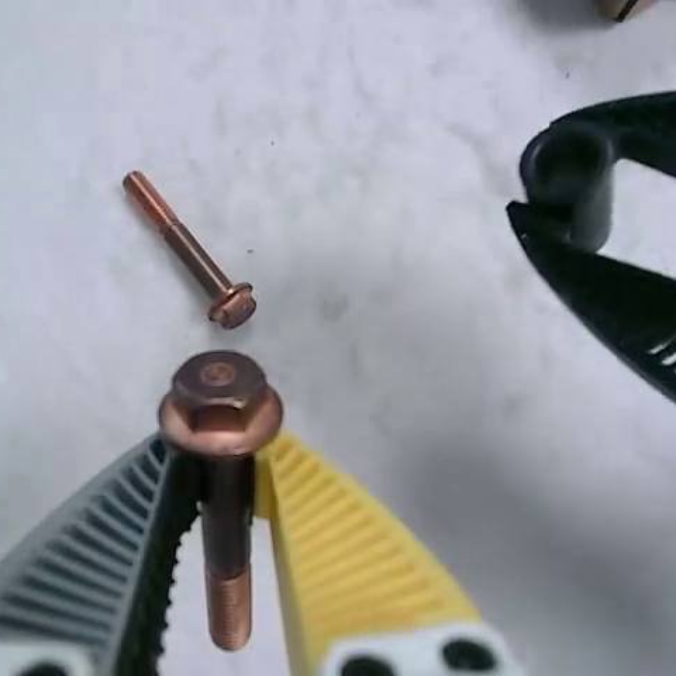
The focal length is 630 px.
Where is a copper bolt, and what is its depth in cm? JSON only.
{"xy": [233, 306], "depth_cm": 23.2}
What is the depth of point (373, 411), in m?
0.235
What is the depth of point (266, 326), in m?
0.244
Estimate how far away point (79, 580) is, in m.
0.087
